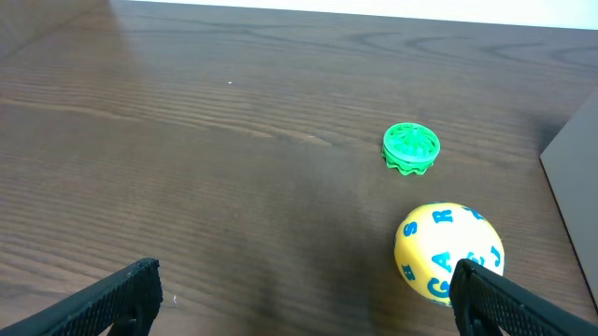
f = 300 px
The lateral move that lines the hand up with the yellow lettered ball is 8.5cm right.
The camera is separated from the yellow lettered ball by 17.7cm.
